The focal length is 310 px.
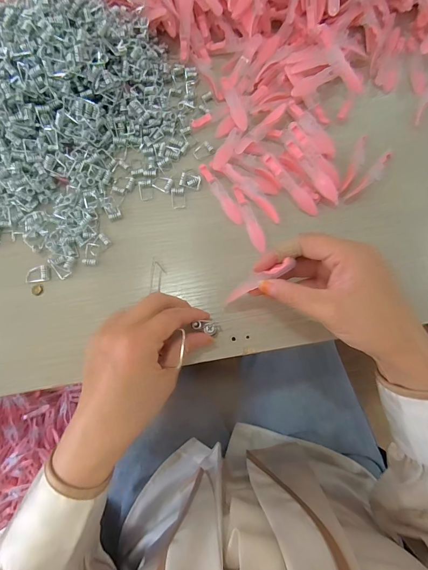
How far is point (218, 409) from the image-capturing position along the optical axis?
1.692 feet

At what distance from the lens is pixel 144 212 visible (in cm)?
32.6

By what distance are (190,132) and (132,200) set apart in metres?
0.106

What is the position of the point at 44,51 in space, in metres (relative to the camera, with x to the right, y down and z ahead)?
(-0.164, -0.226, 0.300)

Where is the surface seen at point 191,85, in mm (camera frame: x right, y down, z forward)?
(-26, -235, 366)

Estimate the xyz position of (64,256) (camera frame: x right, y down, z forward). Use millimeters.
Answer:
(-148, -28, 307)

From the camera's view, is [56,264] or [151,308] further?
[56,264]

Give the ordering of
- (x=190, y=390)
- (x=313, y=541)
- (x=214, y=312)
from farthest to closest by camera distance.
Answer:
(x=190, y=390)
(x=214, y=312)
(x=313, y=541)

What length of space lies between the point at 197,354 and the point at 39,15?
0.359 m

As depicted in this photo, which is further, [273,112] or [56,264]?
[273,112]

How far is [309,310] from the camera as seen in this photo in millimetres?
232

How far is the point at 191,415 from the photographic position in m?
0.491

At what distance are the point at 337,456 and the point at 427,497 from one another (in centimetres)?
16.8

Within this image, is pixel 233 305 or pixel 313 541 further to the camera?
pixel 233 305

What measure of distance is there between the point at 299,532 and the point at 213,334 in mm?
158

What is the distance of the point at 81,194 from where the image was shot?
0.321 metres

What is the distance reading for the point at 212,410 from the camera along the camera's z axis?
51.1 cm

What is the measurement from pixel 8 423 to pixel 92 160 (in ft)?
2.249

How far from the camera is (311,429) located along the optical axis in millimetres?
427

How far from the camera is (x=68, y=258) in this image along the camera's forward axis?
306 millimetres

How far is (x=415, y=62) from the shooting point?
36.5 centimetres

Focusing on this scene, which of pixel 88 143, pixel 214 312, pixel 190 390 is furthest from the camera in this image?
pixel 190 390

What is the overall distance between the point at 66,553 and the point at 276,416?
29.9 centimetres
